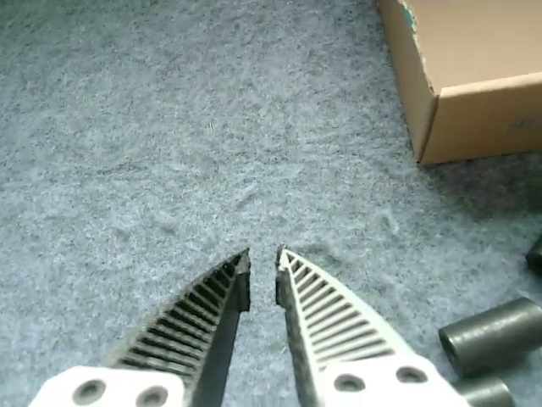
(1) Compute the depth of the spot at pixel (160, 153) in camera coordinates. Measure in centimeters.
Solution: About 22.2 centimeters
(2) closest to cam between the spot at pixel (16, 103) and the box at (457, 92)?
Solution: The box at (457, 92)
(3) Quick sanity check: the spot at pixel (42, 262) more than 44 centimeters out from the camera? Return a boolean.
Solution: False
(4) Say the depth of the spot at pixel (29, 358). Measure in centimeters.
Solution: About 18.9 centimeters
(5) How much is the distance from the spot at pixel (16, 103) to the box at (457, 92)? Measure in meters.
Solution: About 0.280 meters
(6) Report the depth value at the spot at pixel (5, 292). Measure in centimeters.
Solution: About 20.8 centimeters
